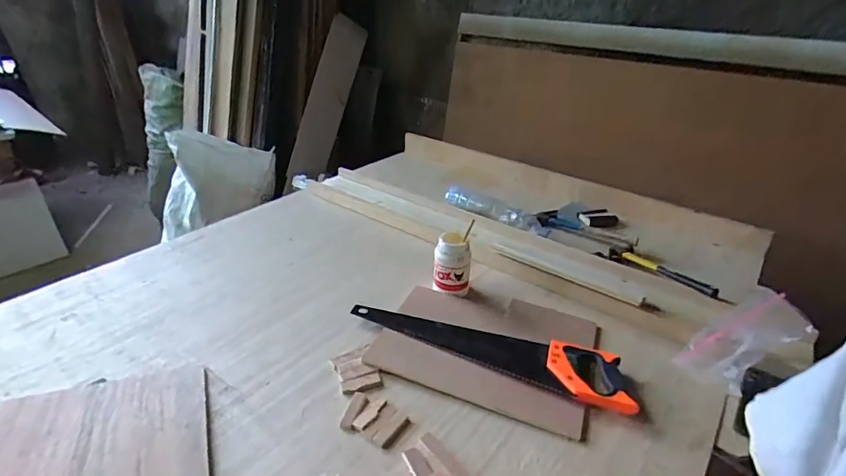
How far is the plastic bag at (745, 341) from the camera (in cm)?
84.9
